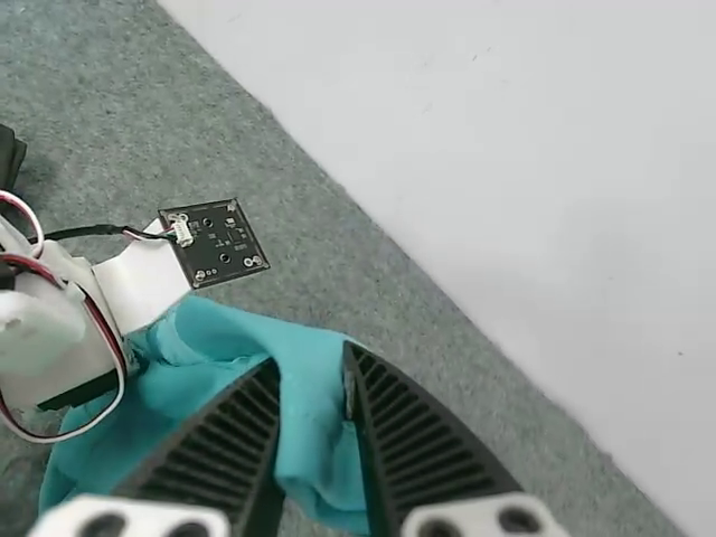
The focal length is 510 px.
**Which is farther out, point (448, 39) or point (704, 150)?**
point (448, 39)

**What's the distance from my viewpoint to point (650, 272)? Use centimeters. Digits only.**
38.5

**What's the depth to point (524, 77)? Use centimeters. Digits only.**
35.5

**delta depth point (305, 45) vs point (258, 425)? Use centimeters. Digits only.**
33.9

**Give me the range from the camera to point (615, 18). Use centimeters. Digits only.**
30.2

